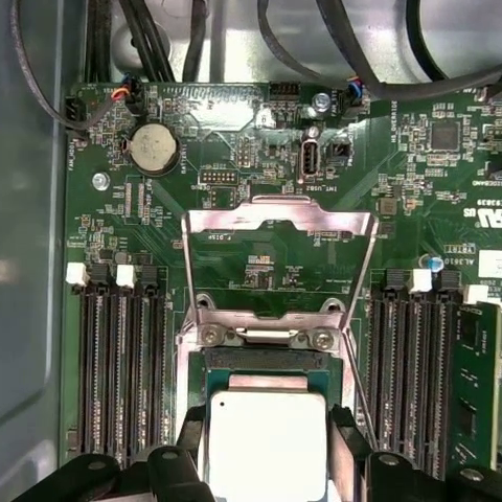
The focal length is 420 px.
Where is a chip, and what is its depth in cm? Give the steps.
Location: (443, 131)
Endpoints: (445, 121), (445, 151)
Size in the image = 151 − 121 = 30 px
Actual size ≈ 1.2 cm
Depth = focal length × actual size / size in the image = 420 × 1.2 / 30 = 16.8 cm
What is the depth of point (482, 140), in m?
0.171
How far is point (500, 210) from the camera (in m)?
0.170
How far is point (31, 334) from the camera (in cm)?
16.3
